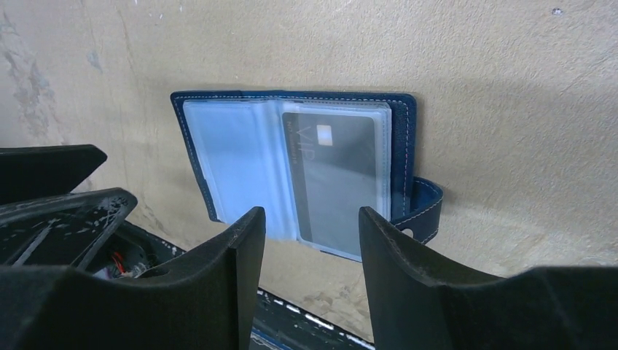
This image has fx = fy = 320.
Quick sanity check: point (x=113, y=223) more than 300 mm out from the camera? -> nope
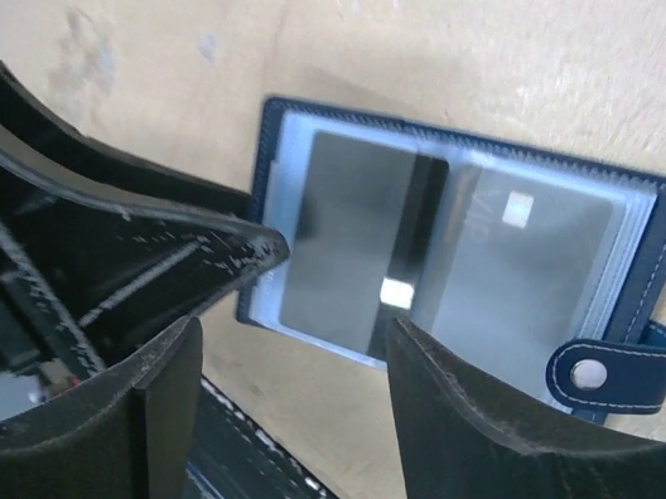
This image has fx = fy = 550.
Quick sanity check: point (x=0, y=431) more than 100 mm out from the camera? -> nope
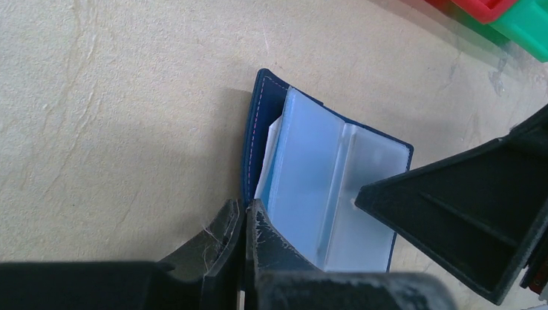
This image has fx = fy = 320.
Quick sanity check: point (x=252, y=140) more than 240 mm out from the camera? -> nope
